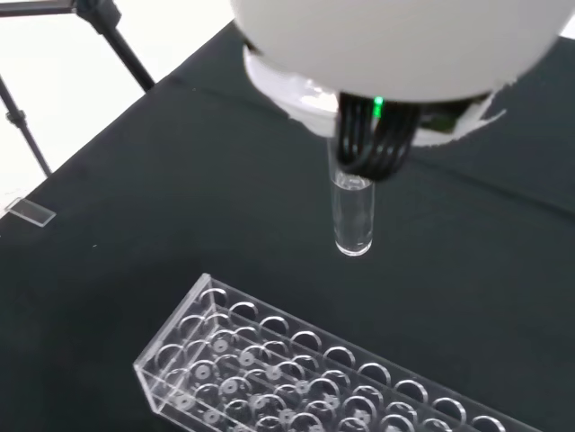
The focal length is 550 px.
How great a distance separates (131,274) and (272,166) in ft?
0.60

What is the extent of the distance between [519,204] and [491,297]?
12.1 cm

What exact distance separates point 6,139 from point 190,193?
1406mm

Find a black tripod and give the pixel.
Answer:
(108,27)

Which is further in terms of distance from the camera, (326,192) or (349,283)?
(326,192)

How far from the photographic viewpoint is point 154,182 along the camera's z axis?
552 mm

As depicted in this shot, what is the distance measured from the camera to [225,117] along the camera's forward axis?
62.3 cm

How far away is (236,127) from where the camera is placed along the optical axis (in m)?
0.61

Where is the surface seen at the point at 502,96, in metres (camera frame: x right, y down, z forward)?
(0.255, -0.144, 0.664)

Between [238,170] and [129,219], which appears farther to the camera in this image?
[238,170]

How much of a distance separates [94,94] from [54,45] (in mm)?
172

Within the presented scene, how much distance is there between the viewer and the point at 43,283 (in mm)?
469

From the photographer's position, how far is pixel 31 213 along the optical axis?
0.52 meters

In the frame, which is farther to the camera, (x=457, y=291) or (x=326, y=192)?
(x=326, y=192)

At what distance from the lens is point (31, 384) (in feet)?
1.34

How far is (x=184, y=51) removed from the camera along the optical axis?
1744mm

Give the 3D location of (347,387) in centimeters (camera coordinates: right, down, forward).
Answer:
(4.2, 12.7, 41.0)

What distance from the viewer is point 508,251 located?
1.657ft
